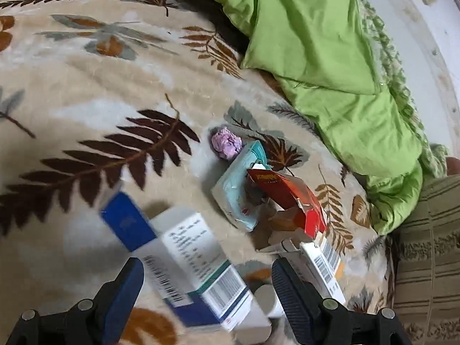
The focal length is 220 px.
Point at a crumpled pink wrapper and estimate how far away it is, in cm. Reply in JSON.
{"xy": [227, 143], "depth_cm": 20.1}
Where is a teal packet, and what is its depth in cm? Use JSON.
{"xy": [238, 187], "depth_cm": 17.6}
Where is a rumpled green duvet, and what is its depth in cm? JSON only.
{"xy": [325, 43], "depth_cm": 27.2}
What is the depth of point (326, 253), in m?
0.19
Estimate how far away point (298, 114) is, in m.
0.38
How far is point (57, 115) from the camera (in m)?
0.13
